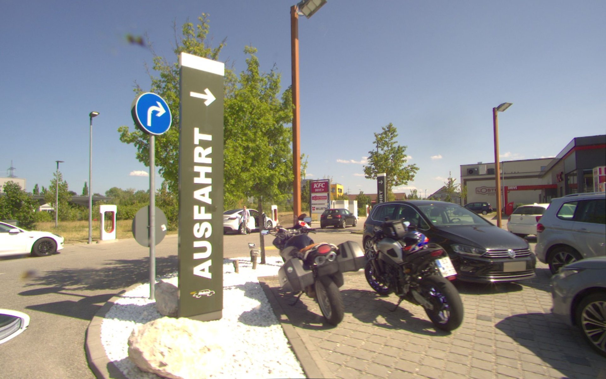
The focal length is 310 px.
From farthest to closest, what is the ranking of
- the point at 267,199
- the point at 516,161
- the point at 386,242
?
the point at 516,161, the point at 267,199, the point at 386,242

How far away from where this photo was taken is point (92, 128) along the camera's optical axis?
15.2 m

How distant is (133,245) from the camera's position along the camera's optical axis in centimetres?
1421

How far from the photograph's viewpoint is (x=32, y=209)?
1472cm

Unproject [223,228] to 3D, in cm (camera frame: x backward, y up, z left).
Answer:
(-375, -39, 97)

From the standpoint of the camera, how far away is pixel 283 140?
26.4 ft

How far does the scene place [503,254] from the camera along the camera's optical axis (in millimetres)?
5084

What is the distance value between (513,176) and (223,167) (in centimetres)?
6746

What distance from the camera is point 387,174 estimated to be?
1770cm

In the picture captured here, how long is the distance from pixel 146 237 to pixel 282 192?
13322mm

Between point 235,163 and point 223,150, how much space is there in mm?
1399

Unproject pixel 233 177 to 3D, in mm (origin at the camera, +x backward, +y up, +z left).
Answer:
(-5543, 299, 1258)

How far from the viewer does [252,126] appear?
6.42m

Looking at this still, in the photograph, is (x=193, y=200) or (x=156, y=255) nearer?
(x=193, y=200)

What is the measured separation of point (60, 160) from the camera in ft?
77.9

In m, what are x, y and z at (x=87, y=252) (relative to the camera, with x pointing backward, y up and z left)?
(-11.65, -2.06, 8.12)

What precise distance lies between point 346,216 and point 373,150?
5.38 metres

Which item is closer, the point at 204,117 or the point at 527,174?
the point at 204,117

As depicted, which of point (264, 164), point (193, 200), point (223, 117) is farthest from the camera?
point (264, 164)

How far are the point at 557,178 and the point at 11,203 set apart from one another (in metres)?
48.1

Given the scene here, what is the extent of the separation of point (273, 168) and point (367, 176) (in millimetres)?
11849

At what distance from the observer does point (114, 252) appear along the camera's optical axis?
37.8 feet

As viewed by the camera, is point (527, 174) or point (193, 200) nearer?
point (193, 200)
